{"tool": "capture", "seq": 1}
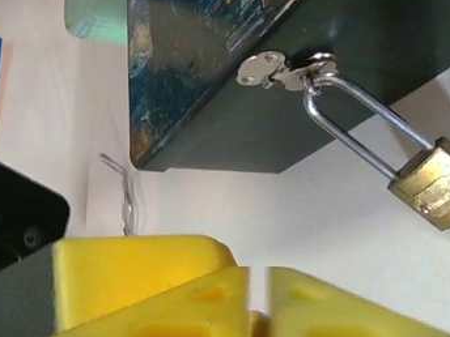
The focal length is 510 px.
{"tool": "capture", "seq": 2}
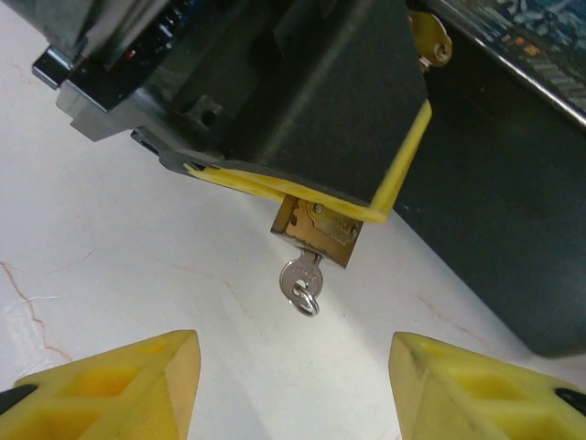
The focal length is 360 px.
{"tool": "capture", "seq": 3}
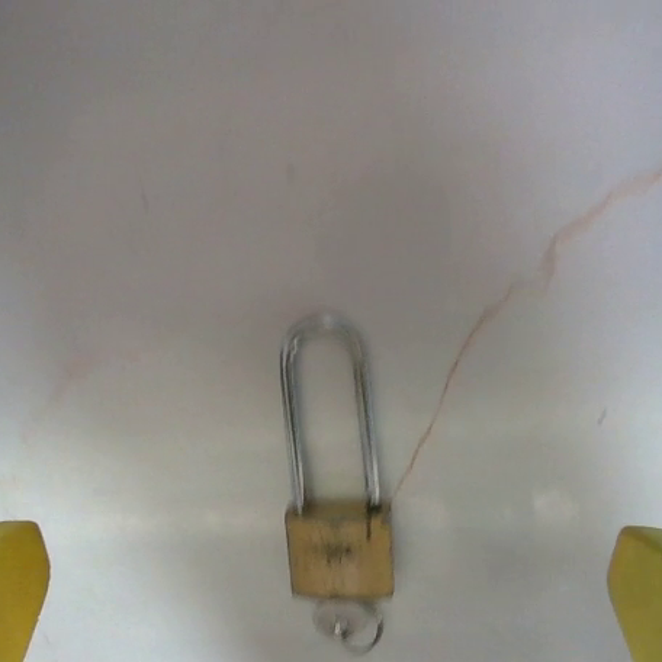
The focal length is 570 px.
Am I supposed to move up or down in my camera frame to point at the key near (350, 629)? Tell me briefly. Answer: Down.
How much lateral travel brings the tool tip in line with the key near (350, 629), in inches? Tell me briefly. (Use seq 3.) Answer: Maybe 0.3 inches right.
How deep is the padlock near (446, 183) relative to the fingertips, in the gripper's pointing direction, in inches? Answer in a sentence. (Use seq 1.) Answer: It's 3.0 inches.
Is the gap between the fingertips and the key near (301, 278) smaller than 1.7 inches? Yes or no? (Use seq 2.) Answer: Yes
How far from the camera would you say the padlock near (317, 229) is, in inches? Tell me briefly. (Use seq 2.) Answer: Around 4.2 inches.
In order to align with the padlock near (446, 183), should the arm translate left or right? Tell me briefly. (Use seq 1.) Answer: Right!
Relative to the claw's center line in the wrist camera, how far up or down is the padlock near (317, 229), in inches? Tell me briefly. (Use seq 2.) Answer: 0.9 inches up in the tool frame.
